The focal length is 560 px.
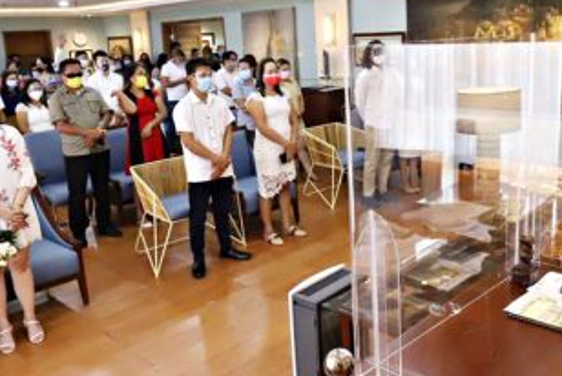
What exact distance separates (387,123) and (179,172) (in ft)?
9.81

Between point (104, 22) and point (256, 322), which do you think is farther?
point (104, 22)

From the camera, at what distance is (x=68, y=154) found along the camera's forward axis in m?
4.88

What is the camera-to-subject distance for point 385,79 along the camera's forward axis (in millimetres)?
1976

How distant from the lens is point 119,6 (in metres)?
12.3

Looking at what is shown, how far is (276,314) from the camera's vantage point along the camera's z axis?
3.67m

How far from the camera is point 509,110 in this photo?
2.06 metres

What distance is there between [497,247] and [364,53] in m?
0.91

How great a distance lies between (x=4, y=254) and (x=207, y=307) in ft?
4.08

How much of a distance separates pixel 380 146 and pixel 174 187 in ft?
9.87

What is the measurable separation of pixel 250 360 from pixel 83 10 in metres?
12.0

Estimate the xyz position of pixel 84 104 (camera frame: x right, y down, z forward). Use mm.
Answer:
(-1619, -713, 4864)

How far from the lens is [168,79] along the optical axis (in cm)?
795

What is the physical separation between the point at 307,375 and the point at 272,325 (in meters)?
0.70

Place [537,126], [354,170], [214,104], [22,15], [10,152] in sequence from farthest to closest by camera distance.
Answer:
[22,15] > [214,104] > [10,152] > [537,126] > [354,170]

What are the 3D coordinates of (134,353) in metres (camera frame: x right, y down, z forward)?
(-0.81, 0.92, 3.38)

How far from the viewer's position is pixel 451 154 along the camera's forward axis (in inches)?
80.0

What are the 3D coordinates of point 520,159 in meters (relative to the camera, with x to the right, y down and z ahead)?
(0.97, -0.12, 2.18)

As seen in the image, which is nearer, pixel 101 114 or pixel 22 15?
pixel 101 114

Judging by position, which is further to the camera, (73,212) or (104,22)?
(104,22)

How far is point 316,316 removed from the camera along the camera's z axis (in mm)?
2669

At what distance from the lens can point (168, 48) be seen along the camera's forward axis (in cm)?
1319

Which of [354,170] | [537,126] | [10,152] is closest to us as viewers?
[354,170]
